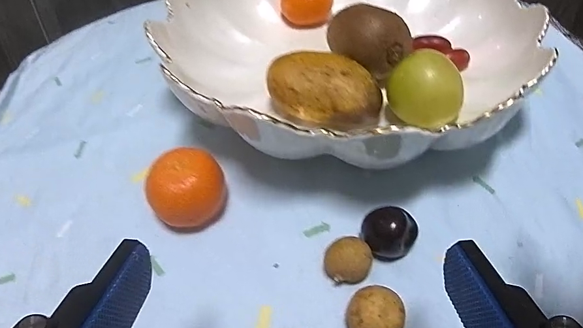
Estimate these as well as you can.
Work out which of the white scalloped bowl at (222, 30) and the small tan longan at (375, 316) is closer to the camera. The small tan longan.
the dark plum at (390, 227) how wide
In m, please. Roughly 0.025m.
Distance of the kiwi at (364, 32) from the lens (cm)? Roughly 25.4cm.
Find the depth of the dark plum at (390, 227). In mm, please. Roughly 181mm.
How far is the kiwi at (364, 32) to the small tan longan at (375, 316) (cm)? Roughly 17.5cm.
